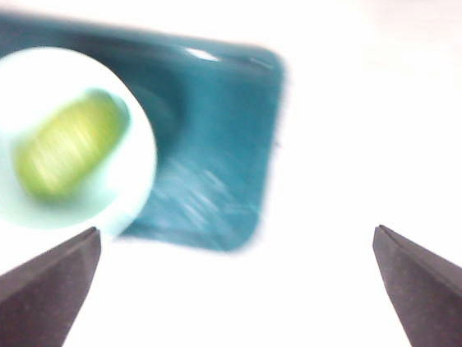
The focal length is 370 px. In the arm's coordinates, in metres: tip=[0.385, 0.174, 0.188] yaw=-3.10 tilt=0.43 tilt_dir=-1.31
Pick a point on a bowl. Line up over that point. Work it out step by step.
Bowl: pixel (0, 191)
Where the gripper would land: (256, 197)
Error right in the picture ~ -0.164 m
Error up in the picture ~ 0.005 m
Picture right, in the arm's axes = (cos(yaw), sin(yaw)) = (cos(-3.10), sin(-3.10)) = (-0.999, -0.042)
Picture up, in the arm's axes = (-sin(yaw), cos(yaw)) = (0.042, -0.999)
Move = error right * picture right + error up * picture up = -0.164 * (-0.999, -0.042) + 0.005 * (0.042, -0.999) = (0.164, 0.002) m
Target = tip + move = (0.385, 0.174) + (0.164, 0.002) = (0.549, 0.176) m
Length of the move = sqrt(0.164**2 + 0.002**2) = 0.164 m
Already lined up (within 0.02 m)? 0.164 >= 0.02, so no
